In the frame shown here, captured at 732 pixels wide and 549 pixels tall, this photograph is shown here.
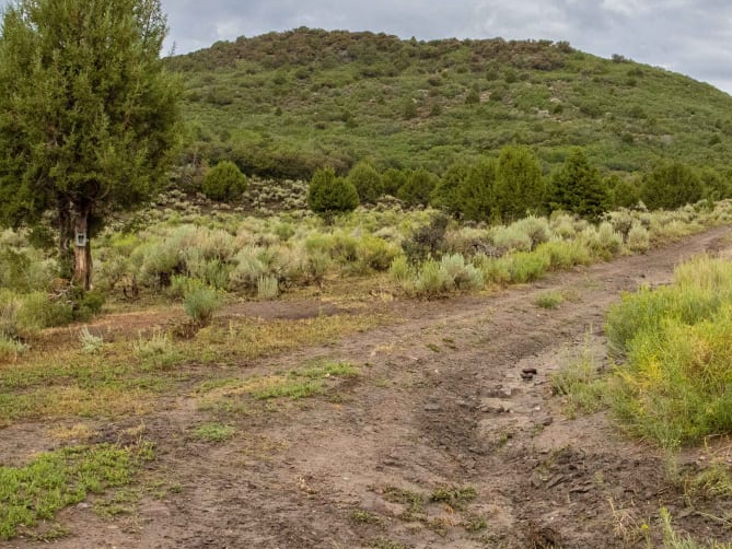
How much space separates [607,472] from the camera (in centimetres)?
637

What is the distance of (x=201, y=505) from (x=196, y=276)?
1163 centimetres

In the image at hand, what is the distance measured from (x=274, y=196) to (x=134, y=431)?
4350cm

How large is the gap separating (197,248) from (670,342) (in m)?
12.6

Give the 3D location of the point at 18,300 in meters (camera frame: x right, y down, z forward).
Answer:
(-5.10, 0.39, 12.84)

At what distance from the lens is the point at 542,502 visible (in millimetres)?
6214

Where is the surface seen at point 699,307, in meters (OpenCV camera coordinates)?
(4.14, 0.42, 9.67)

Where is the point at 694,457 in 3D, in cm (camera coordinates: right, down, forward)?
(256, 143, 609)

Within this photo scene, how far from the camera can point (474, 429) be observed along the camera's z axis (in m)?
8.43

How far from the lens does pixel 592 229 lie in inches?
1046

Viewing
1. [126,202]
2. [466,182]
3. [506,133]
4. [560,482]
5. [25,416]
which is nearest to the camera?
[560,482]

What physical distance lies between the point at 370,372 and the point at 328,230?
21.1 metres

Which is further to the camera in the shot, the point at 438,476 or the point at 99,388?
the point at 99,388

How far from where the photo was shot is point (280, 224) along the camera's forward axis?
31465 mm

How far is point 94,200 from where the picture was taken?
14.0 metres

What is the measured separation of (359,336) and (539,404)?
3542 mm

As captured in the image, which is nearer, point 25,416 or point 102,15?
point 25,416

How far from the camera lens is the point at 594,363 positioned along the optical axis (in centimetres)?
1010

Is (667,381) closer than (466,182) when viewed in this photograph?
Yes

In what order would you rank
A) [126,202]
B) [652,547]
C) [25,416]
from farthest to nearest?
1. [126,202]
2. [25,416]
3. [652,547]

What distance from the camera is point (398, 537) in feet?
18.4

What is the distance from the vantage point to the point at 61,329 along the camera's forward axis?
42.2 ft

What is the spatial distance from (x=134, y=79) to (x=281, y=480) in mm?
9089
